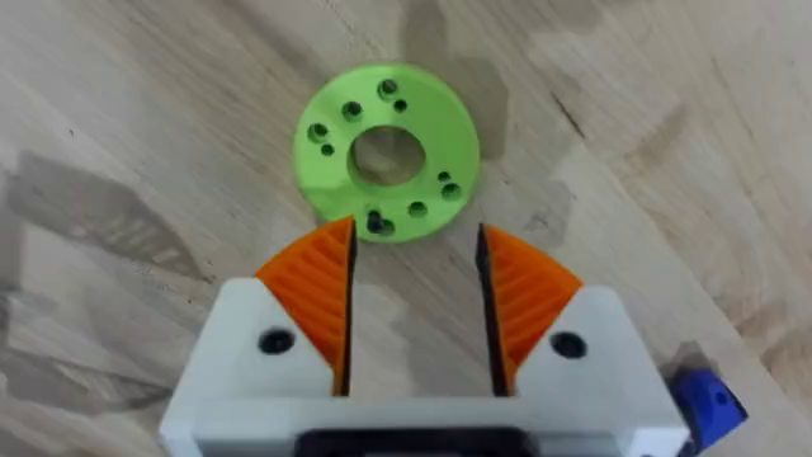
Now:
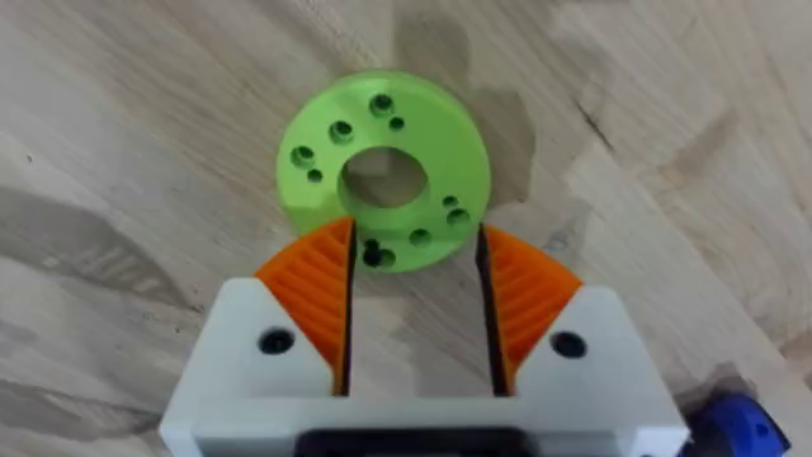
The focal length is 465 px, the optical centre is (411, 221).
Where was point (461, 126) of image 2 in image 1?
[455, 109]
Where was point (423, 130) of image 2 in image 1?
[423, 112]
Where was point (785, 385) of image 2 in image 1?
[744, 363]
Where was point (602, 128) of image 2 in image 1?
[575, 118]
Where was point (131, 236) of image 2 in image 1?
[155, 208]
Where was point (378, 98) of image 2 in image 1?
[385, 82]
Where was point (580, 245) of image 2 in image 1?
[558, 225]
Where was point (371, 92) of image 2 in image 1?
[379, 77]
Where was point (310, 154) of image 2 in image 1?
[323, 131]
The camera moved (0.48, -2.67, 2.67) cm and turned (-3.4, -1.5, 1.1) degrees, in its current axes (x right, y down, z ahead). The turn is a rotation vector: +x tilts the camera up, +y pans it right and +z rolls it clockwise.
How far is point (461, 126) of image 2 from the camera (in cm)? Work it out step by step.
Same point in image 1: (455, 109)
Lens distortion: small
With the camera's turn undone = (455, 109) rotated by (3.4, 1.5, -1.1) degrees = (466, 78)
Disparity in y = 78 - 126 = -48 px
Pixels from centre = 78 - 221 = -143 px
Depth = (focal length * move down - pixels from centre * move ahead) / disparity = (465 * (-2.67) - (-143) * 2.67) / (-48) = (-1241.55 - (-381.81)) / (-48) = -859.74 / (-48) = 17.9 cm
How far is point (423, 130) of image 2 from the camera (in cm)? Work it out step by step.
Same point in image 1: (423, 112)
Lens distortion: small
With the camera's turn undone = (423, 112) rotated by (3.4, 1.5, -1.1) degrees = (433, 82)
Disparity in y = 82 - 130 = -48 px
Pixels from centre = 82 - 221 = -139 px
Depth = (focal length * move down - pixels from centre * move ahead) / disparity = (465 * (-2.67) - (-139) * 2.67) / (-48) = (-1241.55 - (-371.13)) / (-48) = -870.42 / (-48) = 18.1 cm
